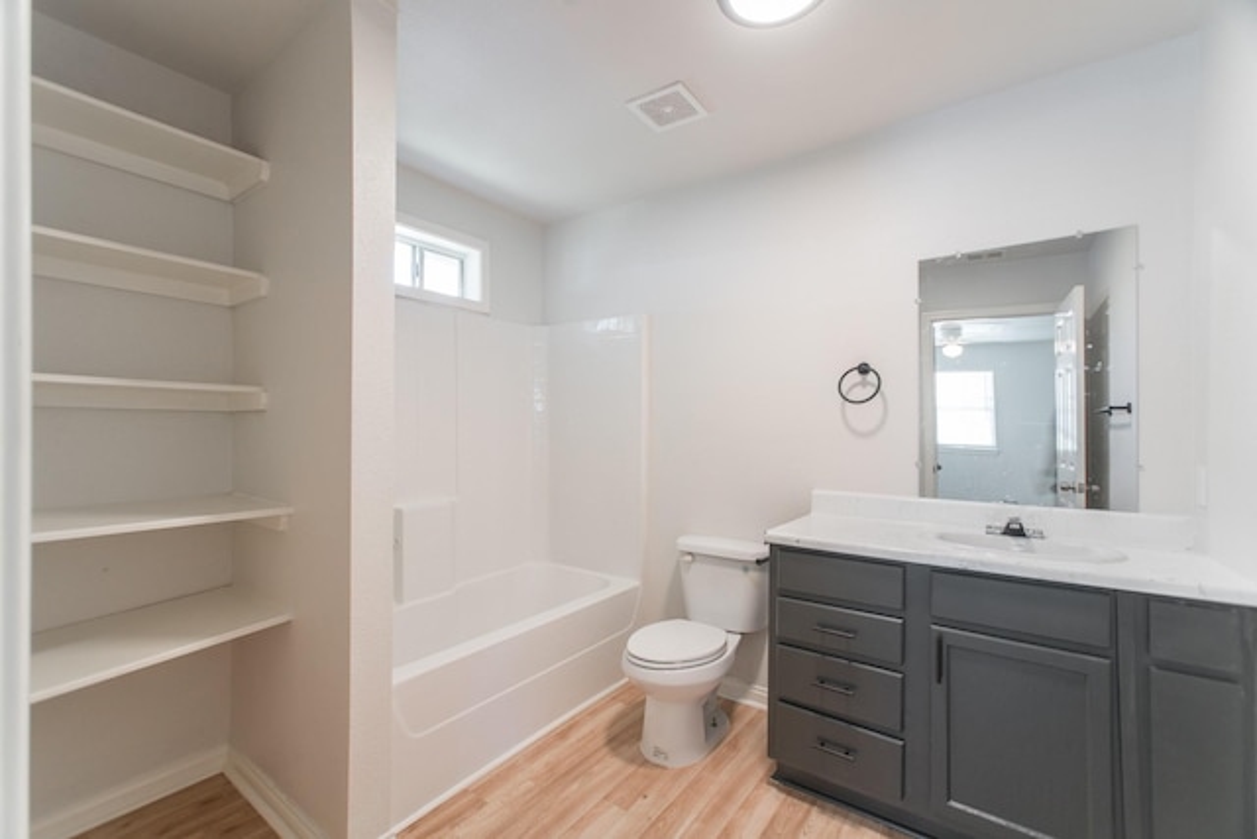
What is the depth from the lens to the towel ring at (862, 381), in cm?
228.7
